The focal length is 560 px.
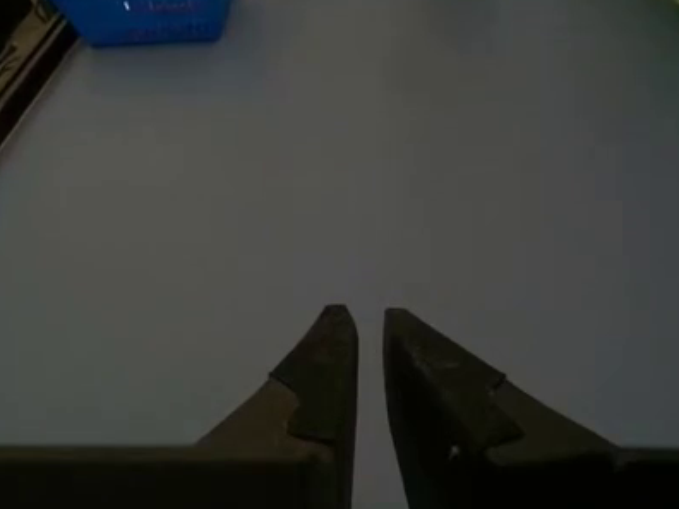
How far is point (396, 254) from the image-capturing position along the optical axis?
334 mm

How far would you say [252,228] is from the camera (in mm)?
353

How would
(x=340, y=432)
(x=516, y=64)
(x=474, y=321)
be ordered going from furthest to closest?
1. (x=516, y=64)
2. (x=474, y=321)
3. (x=340, y=432)

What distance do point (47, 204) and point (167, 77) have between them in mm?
152

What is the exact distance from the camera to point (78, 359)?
0.304 m

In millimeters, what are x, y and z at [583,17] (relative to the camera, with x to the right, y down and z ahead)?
(209, -202, 472)

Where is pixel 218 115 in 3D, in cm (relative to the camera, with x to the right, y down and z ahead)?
(-9.4, -10.7, 42.5)

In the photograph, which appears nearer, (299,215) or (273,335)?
(273,335)

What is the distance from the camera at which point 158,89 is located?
17.73 inches

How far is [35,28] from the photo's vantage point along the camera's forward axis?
2.116 metres

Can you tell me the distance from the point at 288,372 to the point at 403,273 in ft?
0.829

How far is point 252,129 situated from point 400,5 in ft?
0.666

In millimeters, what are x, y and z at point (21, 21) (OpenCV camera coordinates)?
(-1268, -929, 2138)

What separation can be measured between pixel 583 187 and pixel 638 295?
0.269 feet

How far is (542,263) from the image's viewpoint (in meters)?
0.323

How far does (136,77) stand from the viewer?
18.21 inches

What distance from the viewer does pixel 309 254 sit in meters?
0.338

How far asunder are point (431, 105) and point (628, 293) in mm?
193

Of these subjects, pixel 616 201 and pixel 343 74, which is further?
pixel 343 74

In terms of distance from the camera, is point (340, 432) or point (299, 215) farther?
point (299, 215)

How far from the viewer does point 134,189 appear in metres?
0.382

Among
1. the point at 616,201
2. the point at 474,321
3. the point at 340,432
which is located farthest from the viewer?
the point at 616,201

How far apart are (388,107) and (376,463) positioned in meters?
0.262
